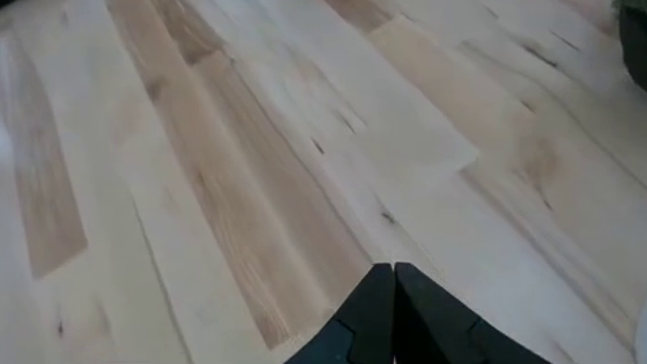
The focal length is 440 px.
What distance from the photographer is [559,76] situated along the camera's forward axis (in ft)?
0.932

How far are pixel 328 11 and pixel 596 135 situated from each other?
0.787 ft

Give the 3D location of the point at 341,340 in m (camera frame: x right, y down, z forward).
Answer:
(0.003, 0.024, 0.065)

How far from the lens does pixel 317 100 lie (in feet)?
1.114

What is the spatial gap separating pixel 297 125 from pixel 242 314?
0.468 feet

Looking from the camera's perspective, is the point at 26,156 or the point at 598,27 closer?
the point at 598,27

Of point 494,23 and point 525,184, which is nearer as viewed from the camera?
point 525,184

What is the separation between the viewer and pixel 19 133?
17.16 inches

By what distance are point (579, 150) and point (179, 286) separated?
26.4 cm

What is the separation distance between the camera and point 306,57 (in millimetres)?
368

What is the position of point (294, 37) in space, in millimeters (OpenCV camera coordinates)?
(-24, -123, 387)

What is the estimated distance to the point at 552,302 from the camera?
0.216 m

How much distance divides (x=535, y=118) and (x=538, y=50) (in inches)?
2.31

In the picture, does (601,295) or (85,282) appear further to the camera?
(85,282)

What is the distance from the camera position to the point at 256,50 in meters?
0.392

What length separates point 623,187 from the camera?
0.234 m

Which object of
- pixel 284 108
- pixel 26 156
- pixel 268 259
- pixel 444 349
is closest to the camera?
pixel 444 349

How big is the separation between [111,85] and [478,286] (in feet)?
1.227

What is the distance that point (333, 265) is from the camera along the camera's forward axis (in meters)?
0.265

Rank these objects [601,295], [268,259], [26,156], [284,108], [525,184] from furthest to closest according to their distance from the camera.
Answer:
1. [26,156]
2. [284,108]
3. [268,259]
4. [525,184]
5. [601,295]

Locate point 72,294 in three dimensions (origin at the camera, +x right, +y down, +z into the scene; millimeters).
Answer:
(-176, 79, 315)

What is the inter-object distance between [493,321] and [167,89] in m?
0.327

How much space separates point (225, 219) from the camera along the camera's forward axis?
30.8 centimetres
